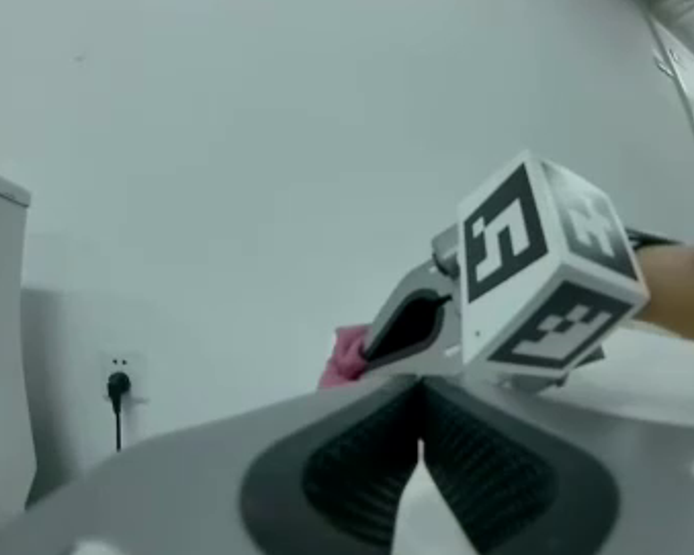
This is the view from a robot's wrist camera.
> Which is nearer to the camera, would you say: the spot at 586,267 or the spot at 168,97? Format: JSON
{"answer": "spot at 586,267"}
> Tell me how far into the scene the spot at 287,297 sits, measured from the camera. Report lengths in inches. Format: JSON
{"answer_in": 21.9}
> Who is nearer to the camera, the spot at 195,295 or the spot at 690,234? Format: JSON
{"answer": "spot at 195,295"}
> What's the depth of the spot at 449,115 in this frame, in inches? Format: JSON
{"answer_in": 25.8}
> Estimate the camera's range to the spot at 670,70. Report lengths in inches. Format: JSON
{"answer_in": 41.9}
> How far apart are the spot at 168,97 and the spot at 670,70 in real space, point to point, in inches? Format: JSON
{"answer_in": 108.9}
